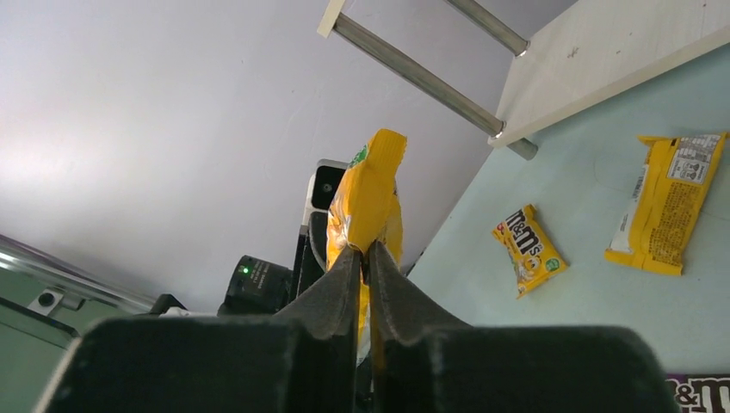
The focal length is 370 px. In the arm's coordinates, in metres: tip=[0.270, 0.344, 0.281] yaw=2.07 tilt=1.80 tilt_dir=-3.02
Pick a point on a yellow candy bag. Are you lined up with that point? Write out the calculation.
Yellow candy bag: at (363, 217)
Spot straight below the gripper: (364, 248)
Error right in the image ~ 0.017 m
Error up in the image ~ -0.009 m (measured parallel to the ground, though from here the point appears above the landing spot)
Image right, in the arm's axes = (cos(yaw), sin(yaw)) = (cos(2.07), sin(2.07)) = (-0.479, 0.878)
Image up, in the arm's axes = (-sin(yaw), cos(yaw)) = (-0.878, -0.479)
Move = error right * image right + error up * image up = 0.017 * (-0.479, 0.878) + (-0.009) * (-0.878, -0.479) = (0.000, 0.019) m
Goal = tip + move = (0.270, 0.344) + (0.000, 0.019) = (0.270, 0.363) m
Length of the move = sqrt(0.000**2 + 0.019**2) = 0.019 m
Lined up (within 0.02 m)? 0.019 < 0.02, so yes
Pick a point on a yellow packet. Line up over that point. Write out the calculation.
Yellow packet: at (650, 241)
Spot straight below the gripper: (364, 248)
Error right in the image ~ 0.059 m
Error up in the image ~ 0.136 m
Image right, in the arm's axes = (cos(yaw), sin(yaw)) = (cos(2.07), sin(2.07)) = (-0.479, 0.878)
Image up, in the arm's axes = (-sin(yaw), cos(yaw)) = (-0.878, -0.479)
Move = error right * image right + error up * image up = 0.059 * (-0.479, 0.878) + 0.136 * (-0.878, -0.479) = (-0.148, -0.013) m
Goal = tip + move = (0.270, 0.344) + (-0.148, -0.013) = (0.122, 0.331) m
Length of the move = sqrt((-0.148)**2 + (-0.013)**2) = 0.149 m
Already lined up (within 0.02 m)? 0.149 >= 0.02, so no
